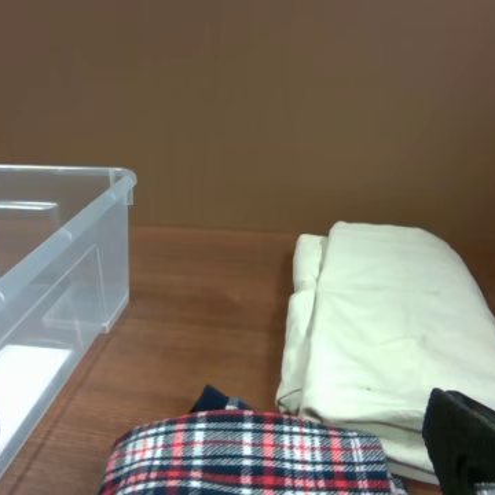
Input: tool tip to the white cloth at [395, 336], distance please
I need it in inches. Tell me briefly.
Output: About 11.5 inches from the white cloth at [395, 336].
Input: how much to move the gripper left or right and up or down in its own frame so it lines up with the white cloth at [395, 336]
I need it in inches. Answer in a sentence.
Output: Move 5.3 inches to the right and 5.5 inches down.
